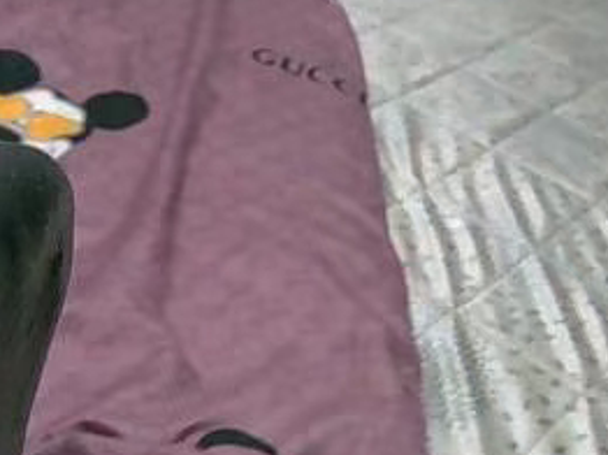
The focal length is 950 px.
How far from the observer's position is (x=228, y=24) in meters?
0.771

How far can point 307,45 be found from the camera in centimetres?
76.9

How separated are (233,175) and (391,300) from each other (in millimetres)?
138

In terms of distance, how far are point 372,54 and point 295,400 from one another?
0.436 metres

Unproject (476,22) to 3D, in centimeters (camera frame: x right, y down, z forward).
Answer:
(17.1, -20.4, 91.8)

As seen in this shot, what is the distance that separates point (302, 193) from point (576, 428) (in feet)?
0.716

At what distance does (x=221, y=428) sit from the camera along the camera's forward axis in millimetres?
452

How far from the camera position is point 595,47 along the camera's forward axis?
922 millimetres

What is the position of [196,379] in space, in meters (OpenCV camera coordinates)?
(-0.054, 0.076, 0.479)

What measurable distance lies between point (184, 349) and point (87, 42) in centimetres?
32.7

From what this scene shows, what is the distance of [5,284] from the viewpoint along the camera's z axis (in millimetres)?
82

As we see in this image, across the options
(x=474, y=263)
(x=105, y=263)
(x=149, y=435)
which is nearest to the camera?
(x=149, y=435)

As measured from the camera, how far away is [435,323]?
58.2 cm

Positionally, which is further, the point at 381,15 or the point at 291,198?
the point at 381,15

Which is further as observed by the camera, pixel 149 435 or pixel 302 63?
pixel 302 63

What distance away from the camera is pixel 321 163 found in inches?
25.42

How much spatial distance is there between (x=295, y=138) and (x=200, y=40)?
13.8 centimetres

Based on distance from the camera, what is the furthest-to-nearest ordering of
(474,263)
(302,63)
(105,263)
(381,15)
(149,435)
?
(381,15) > (302,63) > (474,263) > (105,263) > (149,435)

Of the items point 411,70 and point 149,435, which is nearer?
point 149,435

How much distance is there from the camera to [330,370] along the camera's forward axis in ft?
1.602

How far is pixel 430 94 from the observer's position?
2.604 feet

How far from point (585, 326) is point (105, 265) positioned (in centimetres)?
30.2

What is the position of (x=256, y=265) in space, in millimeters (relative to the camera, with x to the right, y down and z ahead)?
(-28, 22, 546)
